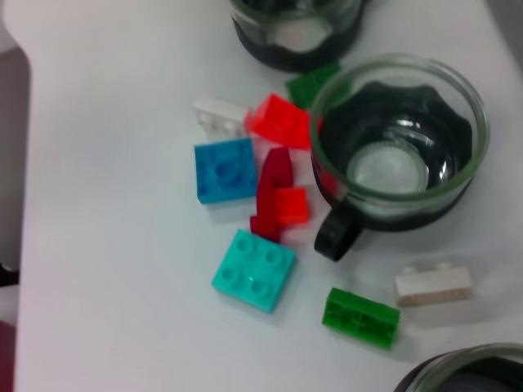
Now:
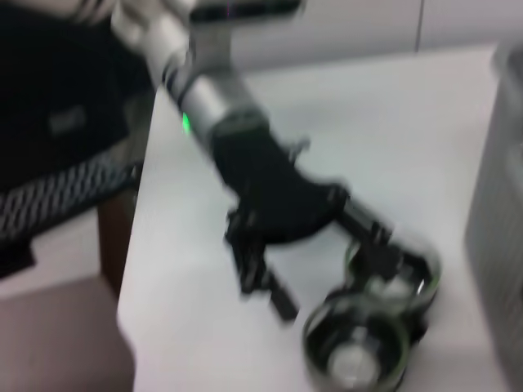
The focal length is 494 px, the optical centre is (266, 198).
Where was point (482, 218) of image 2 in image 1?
out of view
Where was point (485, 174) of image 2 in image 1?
out of view
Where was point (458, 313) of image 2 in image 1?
out of view
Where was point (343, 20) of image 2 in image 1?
out of view
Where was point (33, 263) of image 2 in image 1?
out of view
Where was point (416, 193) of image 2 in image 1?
out of view
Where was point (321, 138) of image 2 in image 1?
out of view
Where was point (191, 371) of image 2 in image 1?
[101, 61]
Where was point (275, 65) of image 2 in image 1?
out of view
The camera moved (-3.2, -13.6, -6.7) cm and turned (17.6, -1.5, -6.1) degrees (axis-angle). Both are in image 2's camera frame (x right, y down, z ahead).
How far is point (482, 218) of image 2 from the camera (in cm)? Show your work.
Match in image 1: out of view, so can't triangulate
Depth by eye ≈ 39.2 cm
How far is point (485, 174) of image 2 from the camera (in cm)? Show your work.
Match in image 1: out of view, so can't triangulate
Depth by eye ≈ 37.6 cm
